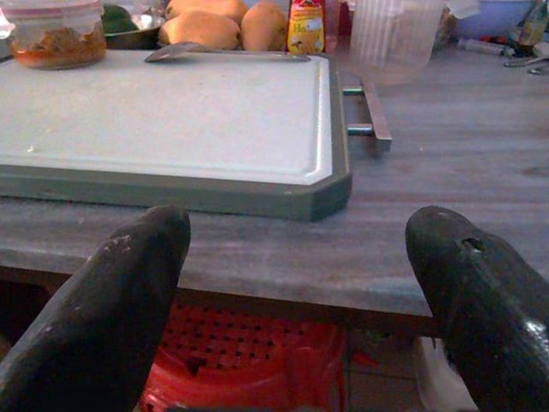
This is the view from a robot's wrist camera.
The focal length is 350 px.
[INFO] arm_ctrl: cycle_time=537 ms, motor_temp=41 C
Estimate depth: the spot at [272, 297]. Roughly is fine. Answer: 165 millimetres
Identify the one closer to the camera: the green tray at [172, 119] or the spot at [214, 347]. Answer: The green tray at [172, 119]
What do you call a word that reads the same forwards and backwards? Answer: A word that reads the same in both directions is called a palindrome.
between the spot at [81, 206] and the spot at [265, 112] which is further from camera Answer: The spot at [265, 112]
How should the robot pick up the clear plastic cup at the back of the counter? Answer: Gently, without squeezing hard
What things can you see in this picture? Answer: Cutting board, spoon, yellow-orange fruit, food container, bottle, clear plastic cup, red stool
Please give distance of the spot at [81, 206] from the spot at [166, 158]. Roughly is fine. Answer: 56 millimetres
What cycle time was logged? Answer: 537 ms
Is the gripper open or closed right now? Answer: Open
